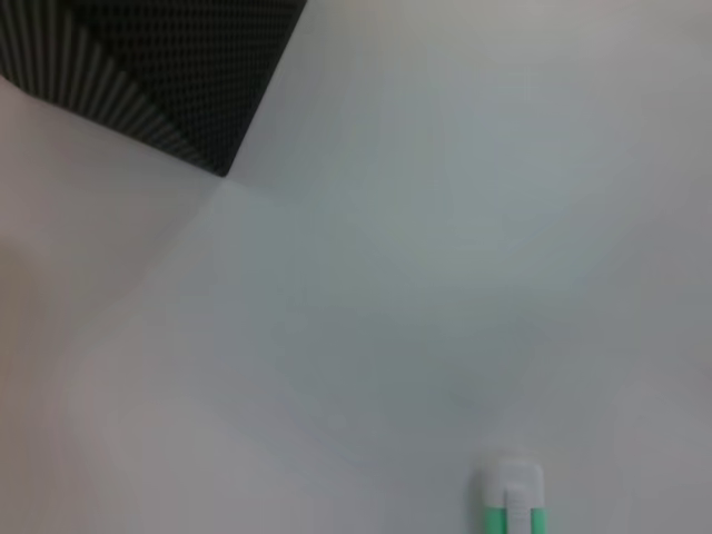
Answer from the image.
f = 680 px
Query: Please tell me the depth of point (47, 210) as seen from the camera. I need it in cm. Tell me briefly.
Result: Looks like 20.2 centimeters.
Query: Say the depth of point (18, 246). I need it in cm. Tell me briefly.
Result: Maybe 20.1 centimeters.
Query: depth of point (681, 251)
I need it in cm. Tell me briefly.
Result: Approximately 19.1 centimeters.
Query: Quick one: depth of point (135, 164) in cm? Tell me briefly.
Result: About 20.3 centimeters from the camera.
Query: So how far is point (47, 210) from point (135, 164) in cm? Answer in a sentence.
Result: It comes to 2.9 centimeters.
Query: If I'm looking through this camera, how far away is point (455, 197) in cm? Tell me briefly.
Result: Approximately 19.6 centimeters.
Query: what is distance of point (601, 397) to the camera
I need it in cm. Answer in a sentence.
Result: The depth is 18.7 centimeters.
